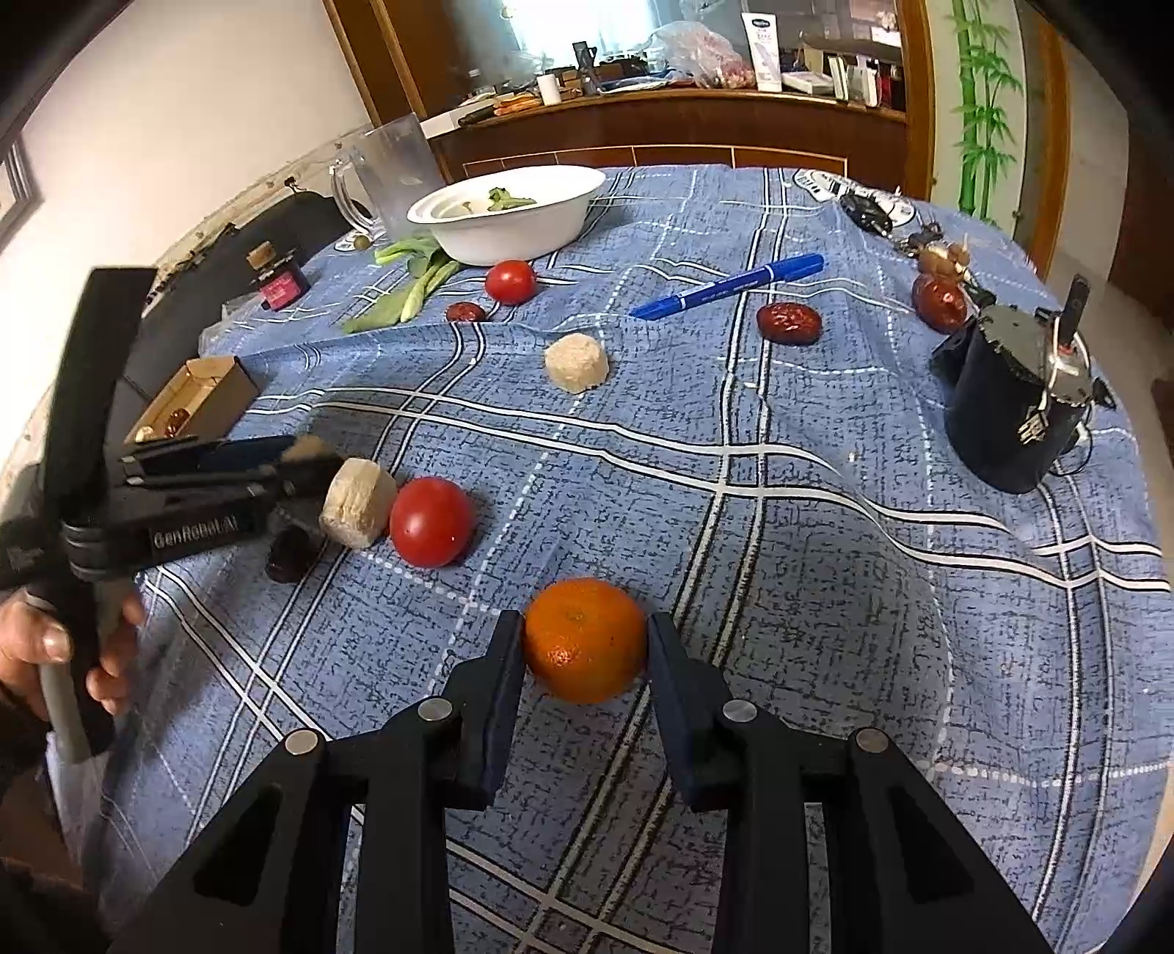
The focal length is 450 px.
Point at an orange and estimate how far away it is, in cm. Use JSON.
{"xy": [585, 641], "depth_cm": 10.5}
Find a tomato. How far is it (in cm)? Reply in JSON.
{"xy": [430, 525], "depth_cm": 14.3}
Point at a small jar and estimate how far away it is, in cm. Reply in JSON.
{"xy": [283, 282], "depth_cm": 40.6}
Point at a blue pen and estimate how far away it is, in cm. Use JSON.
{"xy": [800, 266], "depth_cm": 21.9}
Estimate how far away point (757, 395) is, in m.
0.163
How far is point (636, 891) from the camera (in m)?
0.085
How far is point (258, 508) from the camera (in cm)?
13.2
